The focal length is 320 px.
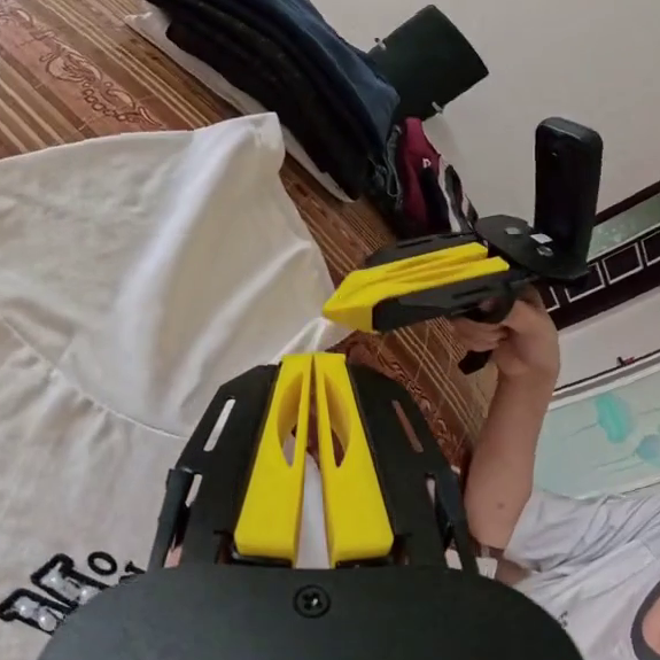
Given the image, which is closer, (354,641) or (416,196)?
(354,641)

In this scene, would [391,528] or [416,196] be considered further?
[416,196]

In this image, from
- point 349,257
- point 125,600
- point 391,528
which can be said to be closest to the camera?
point 125,600

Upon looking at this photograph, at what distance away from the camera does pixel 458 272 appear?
0.570 feet

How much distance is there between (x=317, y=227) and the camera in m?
0.37

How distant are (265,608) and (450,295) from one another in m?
0.16

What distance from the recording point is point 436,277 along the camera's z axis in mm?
173

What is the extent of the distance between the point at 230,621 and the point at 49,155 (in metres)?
0.28

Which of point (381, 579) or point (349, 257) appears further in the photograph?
point (349, 257)

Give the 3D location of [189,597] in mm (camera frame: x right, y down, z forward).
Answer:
(-24, 46, 40)

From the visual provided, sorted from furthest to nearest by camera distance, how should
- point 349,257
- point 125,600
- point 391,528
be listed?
1. point 349,257
2. point 391,528
3. point 125,600

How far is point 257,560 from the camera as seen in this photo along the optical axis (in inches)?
2.27

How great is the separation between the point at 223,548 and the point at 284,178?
1.243 ft

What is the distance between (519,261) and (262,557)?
194mm

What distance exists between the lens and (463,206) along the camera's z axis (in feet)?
2.05

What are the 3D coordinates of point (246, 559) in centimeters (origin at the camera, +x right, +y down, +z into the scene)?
(-1.8, 4.9, 5.7)

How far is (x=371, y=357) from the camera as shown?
342 millimetres

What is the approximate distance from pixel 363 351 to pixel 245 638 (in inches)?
12.08

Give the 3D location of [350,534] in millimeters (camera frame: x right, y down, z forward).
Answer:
(5, 44, 62)

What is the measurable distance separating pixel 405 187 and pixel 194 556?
1.951 feet

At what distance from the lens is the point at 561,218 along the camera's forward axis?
174 mm

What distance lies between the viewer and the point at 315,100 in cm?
32.4

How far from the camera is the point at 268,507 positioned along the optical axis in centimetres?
6.6
